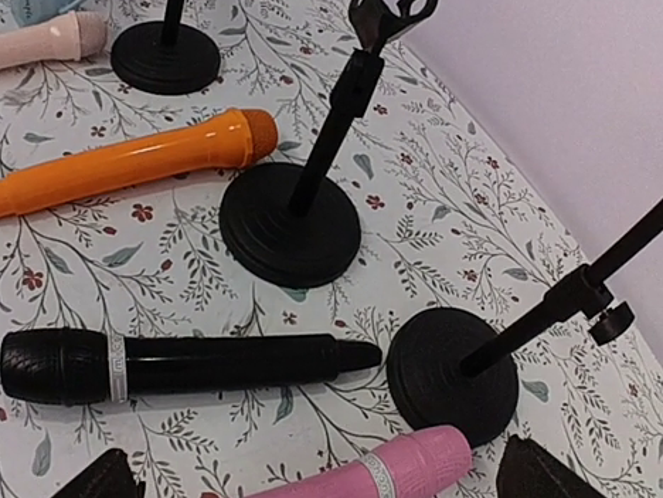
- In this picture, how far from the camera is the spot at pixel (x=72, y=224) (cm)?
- 30.8 cm
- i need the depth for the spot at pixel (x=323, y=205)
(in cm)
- 37.8 cm
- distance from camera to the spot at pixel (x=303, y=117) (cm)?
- 46.1 cm
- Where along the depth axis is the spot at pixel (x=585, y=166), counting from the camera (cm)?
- 49.9 cm
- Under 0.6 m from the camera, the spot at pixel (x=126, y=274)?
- yep
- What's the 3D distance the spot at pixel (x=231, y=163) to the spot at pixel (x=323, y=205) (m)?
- 0.079 m
